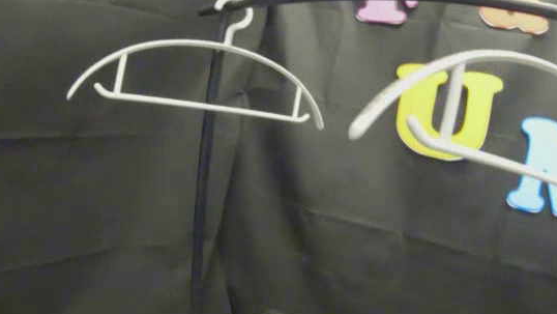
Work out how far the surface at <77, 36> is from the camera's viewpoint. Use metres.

0.667

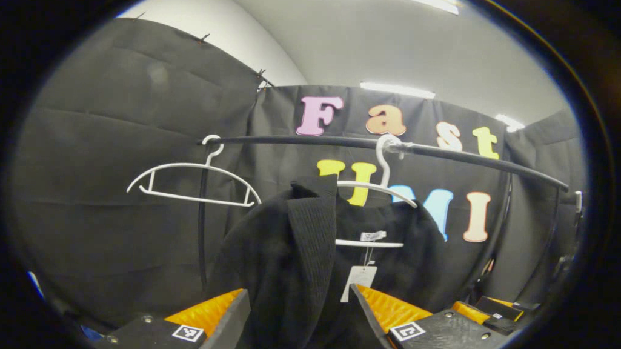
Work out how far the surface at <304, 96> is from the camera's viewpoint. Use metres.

1.339

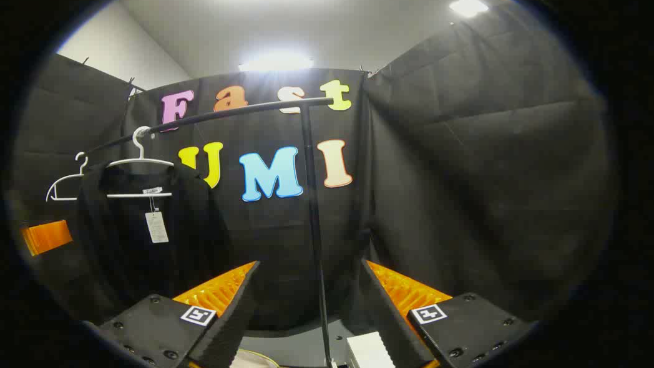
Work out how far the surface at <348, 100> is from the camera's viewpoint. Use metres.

1.212

